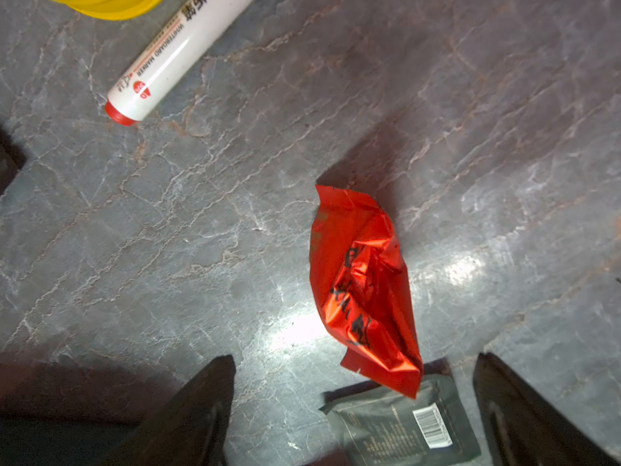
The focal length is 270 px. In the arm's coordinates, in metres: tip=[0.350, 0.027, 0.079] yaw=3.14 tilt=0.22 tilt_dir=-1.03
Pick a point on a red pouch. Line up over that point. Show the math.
Red pouch: at (361, 282)
Where the gripper would land: (359, 323)
Offset right in the image ≈ 0.001 m
Offset up in the image ≈ 0.015 m
Image right, in the arm's axes = (cos(yaw), sin(yaw)) = (cos(3.14), sin(3.14)) = (-1.000, 0.002)
Image up, in the arm's axes = (-sin(yaw), cos(yaw)) = (-0.002, -1.000)
Move = offset right · image right + offset up · image up = 0.001 · (-1.000, 0.002) + 0.015 · (-0.002, -1.000) = (-0.001, -0.015) m
Goal = tip + move = (0.350, 0.027) + (-0.001, -0.015) = (0.349, 0.012) m
Length of the move = √((-0.001)² + (-0.015)²) = 0.015 m
Already lined up (within 0.02 m)? 0.015 < 0.02, so yes
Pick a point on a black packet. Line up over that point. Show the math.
Black packet: at (404, 426)
Where the gripper would land: (359, 323)
Offset right in the image ≈ 0.028 m
Offset up in the image ≈ -0.102 m
Image right, in the arm's axes = (cos(yaw), sin(yaw)) = (cos(3.14), sin(3.14)) = (-1.000, 0.002)
Image up, in the arm's axes = (-sin(yaw), cos(yaw)) = (-0.002, -1.000)
Move = offset right · image right + offset up · image up = 0.028 · (-1.000, 0.002) + (-0.102) · (-0.002, -1.000) = (-0.028, 0.102) m
Goal = tip + move = (0.350, 0.027) + (-0.028, 0.102) = (0.322, 0.129) m
Length of the move = √((-0.028)² + 0.102²) = 0.106 m
Already lined up (within 0.02 m)? 0.106 ≥ 0.02, so no
